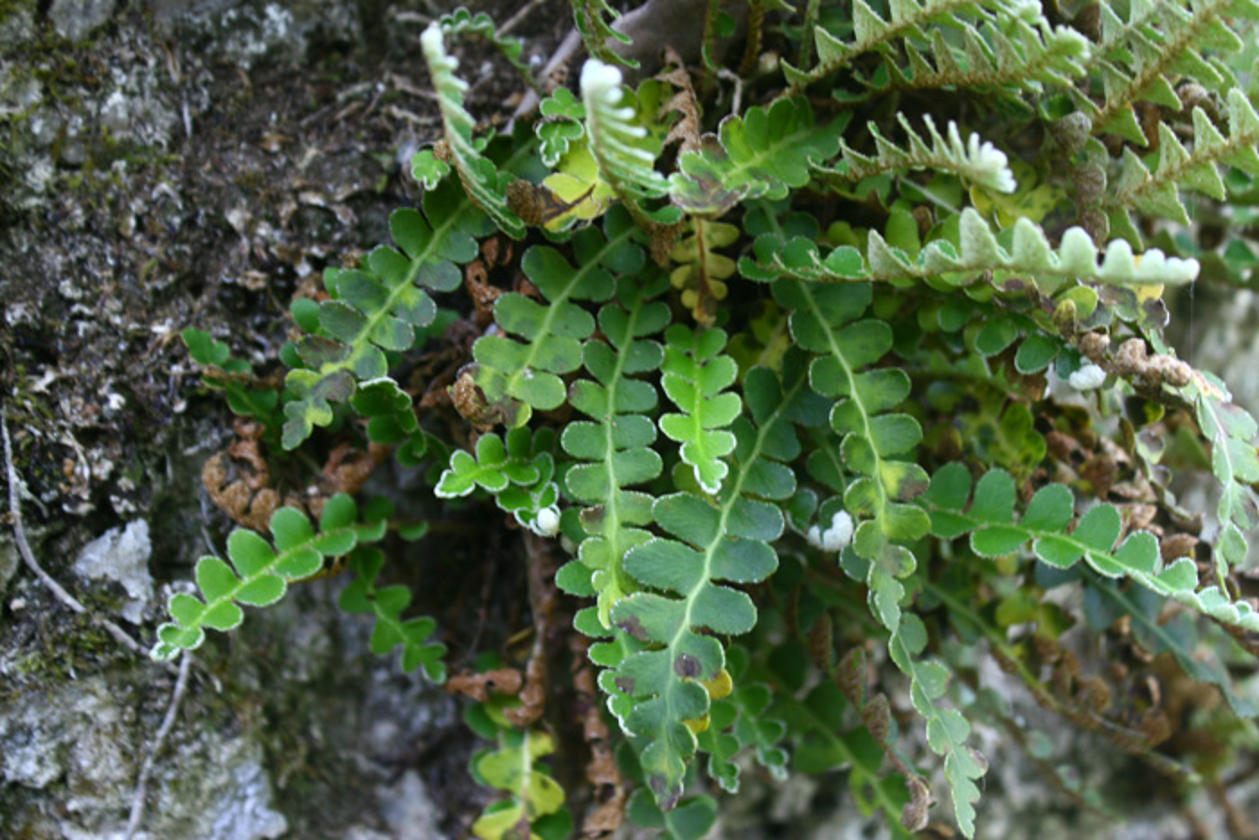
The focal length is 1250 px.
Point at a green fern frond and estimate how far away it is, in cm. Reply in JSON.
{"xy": [700, 589], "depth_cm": 24.5}
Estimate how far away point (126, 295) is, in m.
0.279
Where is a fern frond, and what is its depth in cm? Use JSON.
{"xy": [973, 259], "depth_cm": 23.5}
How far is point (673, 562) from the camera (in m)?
0.247
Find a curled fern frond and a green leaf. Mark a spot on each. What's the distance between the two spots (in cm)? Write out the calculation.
Curled fern frond: pixel (380, 306), depth ≈ 26.5 cm
Green leaf: pixel (259, 571), depth ≈ 26.4 cm
Difference across the image ≈ 6.1 cm
Depth difference = 26.5 - 26.4 = 0.1 cm
Straight-line distance = sqrt(difference across the image^2 + depth difference^2) = sqrt(6.1^2 + 0.1^2) = 6.1 cm
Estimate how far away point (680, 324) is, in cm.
27.8
